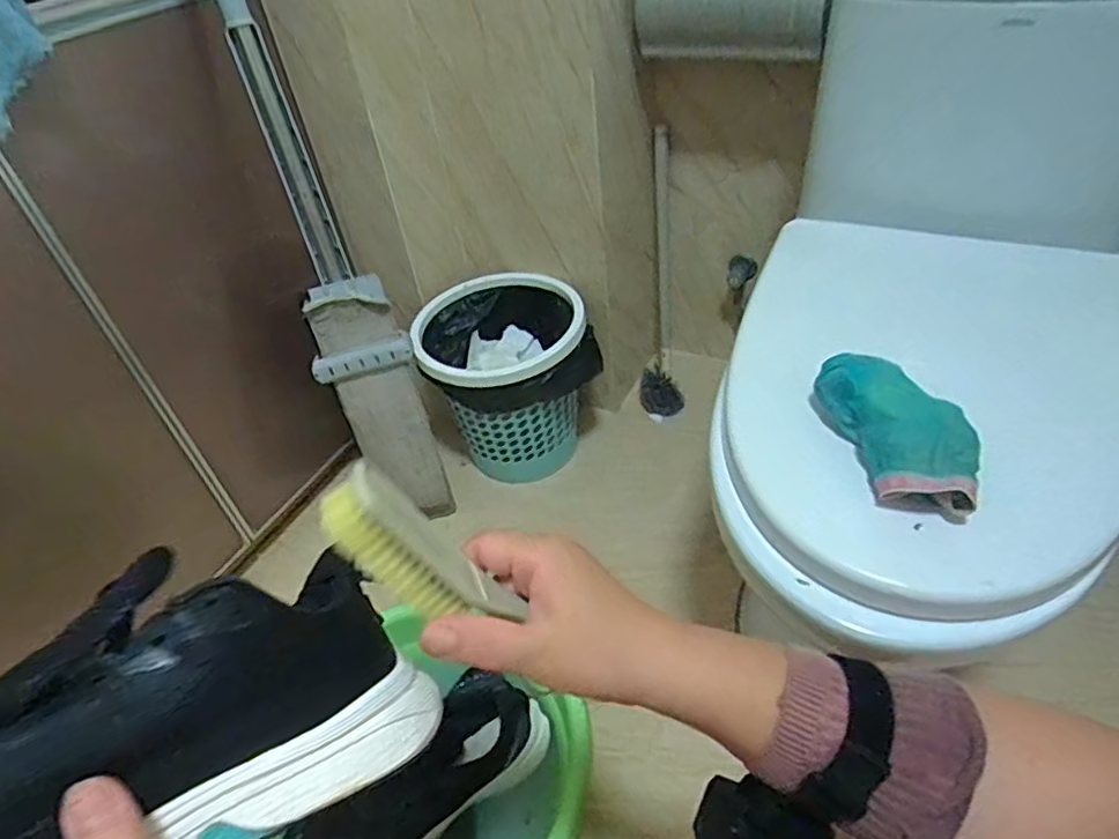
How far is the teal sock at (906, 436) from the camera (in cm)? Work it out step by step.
Edges: (850, 352), (963, 520)
True size ≈ 16.4 cm
Size in the image = √((963 − 850)² + (520 − 352)²) = 202 px
Focal length ≈ 670 px
Distance from the camera = focal length × true size ÷ size in the image = 670 × 16.4 ÷ 202 = 54.4 cm
